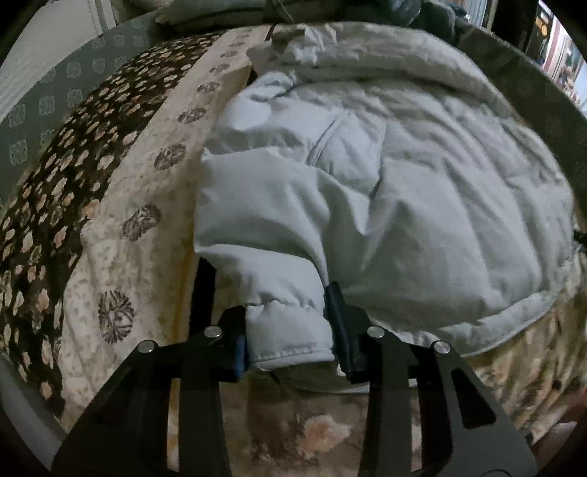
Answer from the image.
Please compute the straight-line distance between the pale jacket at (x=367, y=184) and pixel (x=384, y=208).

21 millimetres

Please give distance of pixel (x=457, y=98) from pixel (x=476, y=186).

225 millimetres

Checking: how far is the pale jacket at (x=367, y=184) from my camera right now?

139 millimetres

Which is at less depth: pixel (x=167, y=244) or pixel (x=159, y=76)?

pixel (x=167, y=244)

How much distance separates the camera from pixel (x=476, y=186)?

137 millimetres

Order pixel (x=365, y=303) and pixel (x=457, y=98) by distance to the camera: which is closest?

pixel (x=365, y=303)

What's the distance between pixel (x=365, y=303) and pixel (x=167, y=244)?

165 millimetres

